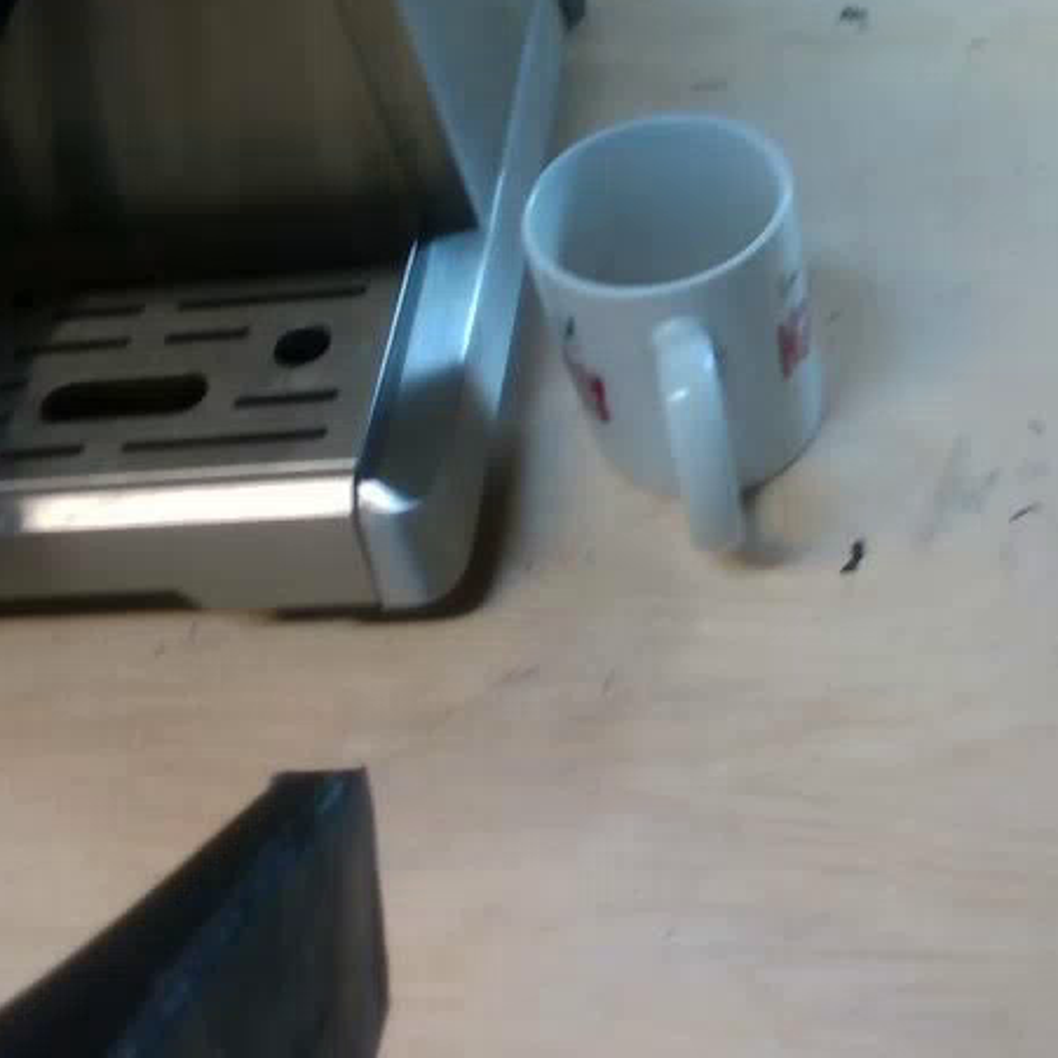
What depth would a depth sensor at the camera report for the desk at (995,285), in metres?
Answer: 0.513
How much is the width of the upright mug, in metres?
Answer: 0.077
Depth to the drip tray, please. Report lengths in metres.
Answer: 0.428
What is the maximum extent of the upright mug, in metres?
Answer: 0.138
